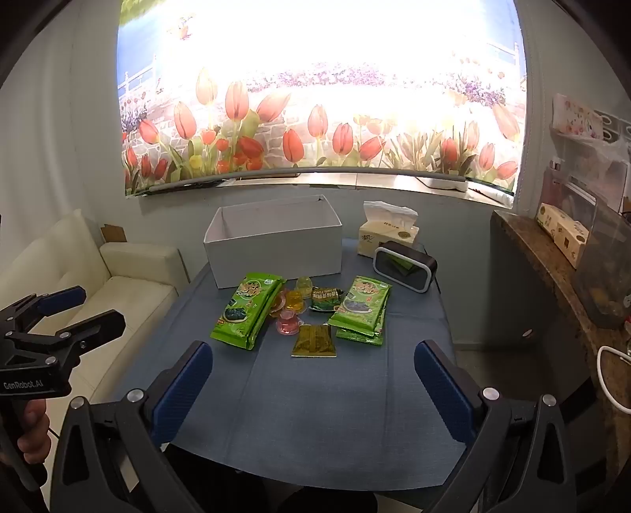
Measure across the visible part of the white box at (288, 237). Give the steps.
Real span ≈ 28.2 cm
Opposite edges: (205, 249), (341, 231)
Apparent span = √((341 − 205)² + (249 − 231)²) = 137 px
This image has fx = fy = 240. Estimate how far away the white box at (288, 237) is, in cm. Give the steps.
Depth = focal length × real span ÷ apparent span = 240 × 28.2 ÷ 137 = 49.4 cm
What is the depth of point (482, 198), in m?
0.642
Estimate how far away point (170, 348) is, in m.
0.387
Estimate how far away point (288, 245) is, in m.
0.491
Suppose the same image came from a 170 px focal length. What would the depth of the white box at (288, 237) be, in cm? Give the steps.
Depth = focal length × real span ÷ apparent span = 170 × 28.2 ÷ 137 = 35.0 cm
